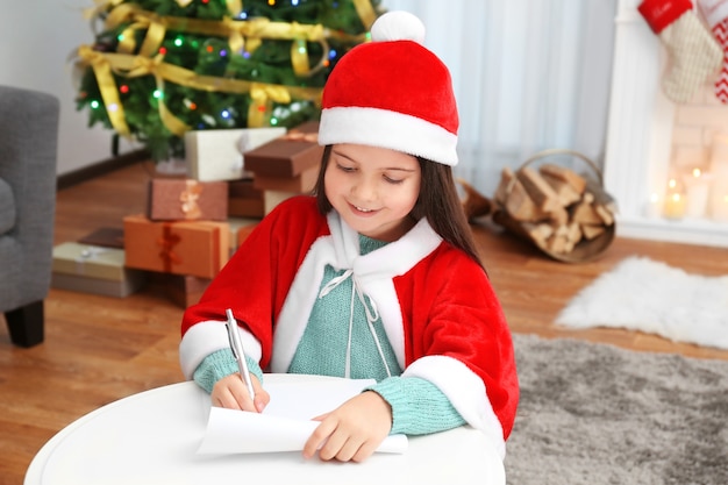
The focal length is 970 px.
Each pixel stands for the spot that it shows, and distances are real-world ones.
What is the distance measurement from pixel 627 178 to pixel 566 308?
3.10 feet

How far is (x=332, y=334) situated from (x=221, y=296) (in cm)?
17

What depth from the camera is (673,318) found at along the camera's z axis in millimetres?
2783

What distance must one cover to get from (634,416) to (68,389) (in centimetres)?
135

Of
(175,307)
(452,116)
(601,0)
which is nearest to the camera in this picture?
(452,116)

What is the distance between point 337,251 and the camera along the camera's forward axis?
1.41m

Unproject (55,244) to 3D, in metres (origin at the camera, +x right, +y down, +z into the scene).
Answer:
(-1.08, 0.01, 3.38)

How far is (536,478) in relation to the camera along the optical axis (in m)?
1.93

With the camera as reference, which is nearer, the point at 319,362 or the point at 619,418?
the point at 319,362

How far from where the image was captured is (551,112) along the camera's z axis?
3.99m

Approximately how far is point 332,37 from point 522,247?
1.04 m

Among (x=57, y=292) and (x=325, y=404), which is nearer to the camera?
(x=325, y=404)

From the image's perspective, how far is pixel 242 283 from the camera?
55.5 inches

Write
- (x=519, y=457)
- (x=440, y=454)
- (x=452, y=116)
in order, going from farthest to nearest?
1. (x=519, y=457)
2. (x=452, y=116)
3. (x=440, y=454)

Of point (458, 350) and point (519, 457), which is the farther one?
point (519, 457)

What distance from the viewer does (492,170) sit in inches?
161

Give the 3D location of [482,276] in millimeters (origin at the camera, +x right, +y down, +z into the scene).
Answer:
(165, 47, 1355)

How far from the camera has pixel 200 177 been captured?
303 centimetres

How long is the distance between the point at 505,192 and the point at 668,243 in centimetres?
63

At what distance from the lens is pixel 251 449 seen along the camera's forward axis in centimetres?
104

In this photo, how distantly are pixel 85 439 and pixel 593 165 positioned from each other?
8.97 ft

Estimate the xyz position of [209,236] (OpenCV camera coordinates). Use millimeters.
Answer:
(-447, -17, 2809)

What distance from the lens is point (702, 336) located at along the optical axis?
2.66 metres
